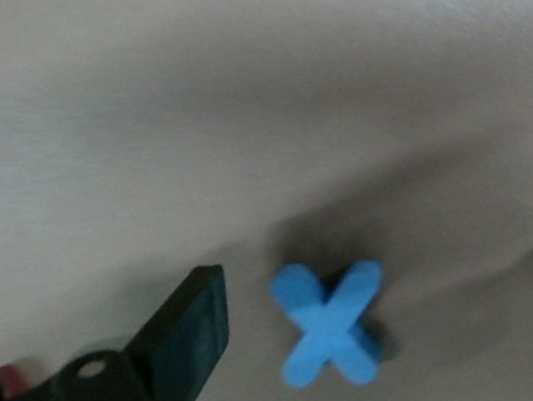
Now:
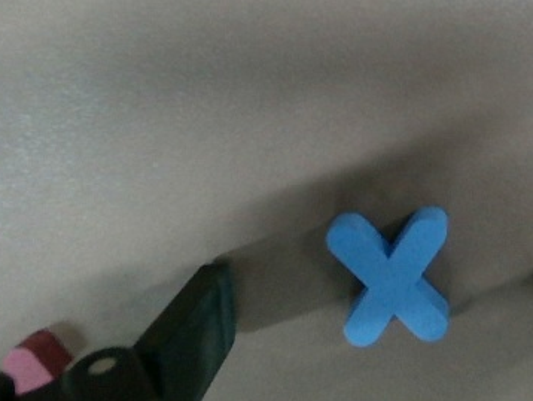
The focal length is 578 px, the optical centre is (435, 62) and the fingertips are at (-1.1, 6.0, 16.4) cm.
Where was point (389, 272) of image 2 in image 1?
[325, 320]
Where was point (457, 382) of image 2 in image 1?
out of view
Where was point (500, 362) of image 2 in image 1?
out of view
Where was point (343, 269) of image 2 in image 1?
[283, 316]
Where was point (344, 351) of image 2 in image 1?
[282, 392]
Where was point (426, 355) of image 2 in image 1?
[356, 397]
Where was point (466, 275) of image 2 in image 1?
[398, 322]
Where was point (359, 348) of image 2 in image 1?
[296, 389]
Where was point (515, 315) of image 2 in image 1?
[444, 359]
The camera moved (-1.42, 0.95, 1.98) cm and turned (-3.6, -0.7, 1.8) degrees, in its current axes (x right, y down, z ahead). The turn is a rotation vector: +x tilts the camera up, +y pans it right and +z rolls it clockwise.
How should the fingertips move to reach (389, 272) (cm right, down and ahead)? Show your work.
Same point in image 1: (325, 320)
Lens distortion: small
With the camera's turn undone = (325, 320) rotated by (3.6, 0.7, -1.8) degrees = (342, 280)
Parallax in x = 342 − 389 = -47 px
Pixels from centre = 342 − 435 = -93 px
Depth = (focal length × move right − pixels from centre × move ahead) / parallax = (578 × (-1.42) − (-93) × 1.98) / (-47) = (-820.76 − (-184.14)) / (-47) = -636.62 / (-47) = 13.5 cm
Right of the camera = (x − centre x) × depth / focal length = (389 − 435) × 13.5 / 578 = -1.1 cm
Down from the camera = (y − centre y) × depth / focal length = (272 − 62) × 13.5 / 578 = 4.9 cm
From the fingertips = (right, down, depth) − fingertips = (-1.1, 4.9, 13.5) − (-1.1, 6.0, 16.4) = (0.0, -1.1, -2.9) cm
Between the fingers? maybe
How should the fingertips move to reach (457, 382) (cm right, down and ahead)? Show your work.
Same point in image 1: out of view, so can't triangulate
Depth by eye ≈ 14.8 cm
Right of the camera = (x − centre x) × depth / focal length = (457 − 435) × 14.8 / 578 = 0.6 cm
Down from the camera = (y − centre y) × depth / focal length = (382 − 62) × 14.8 / 578 = 8.2 cm
From the fingertips = (right, down, depth) − fingertips = (0.6, 8.2, 14.8) − (-1.1, 6.0, 16.4) = (1.7, 2.2, -1.6) cm
Between the fingers? no
